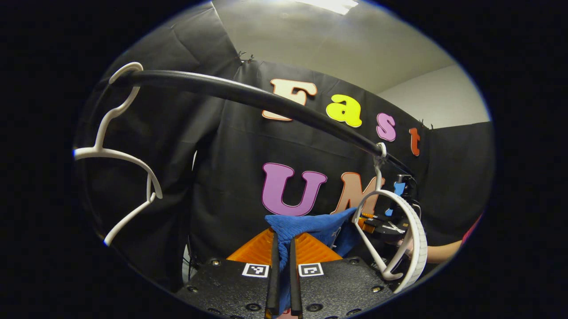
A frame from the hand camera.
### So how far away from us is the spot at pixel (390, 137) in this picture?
73.1 cm.

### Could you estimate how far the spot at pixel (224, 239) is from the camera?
59.5 cm.

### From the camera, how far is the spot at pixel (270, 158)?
64.9 cm.

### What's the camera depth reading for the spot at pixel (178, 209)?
51.3 cm.

